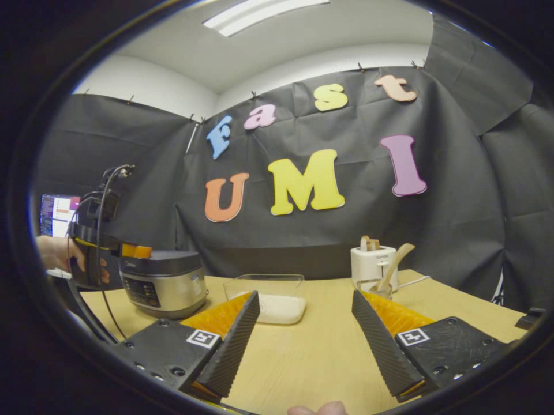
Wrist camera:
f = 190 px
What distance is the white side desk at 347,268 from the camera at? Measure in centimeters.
I don't see a white side desk.
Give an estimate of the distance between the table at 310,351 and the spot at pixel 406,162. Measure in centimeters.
Just about 81.8 cm.
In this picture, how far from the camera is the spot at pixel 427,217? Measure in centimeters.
Close to 59.0 cm.
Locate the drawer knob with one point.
I can't find the drawer knob in this picture.
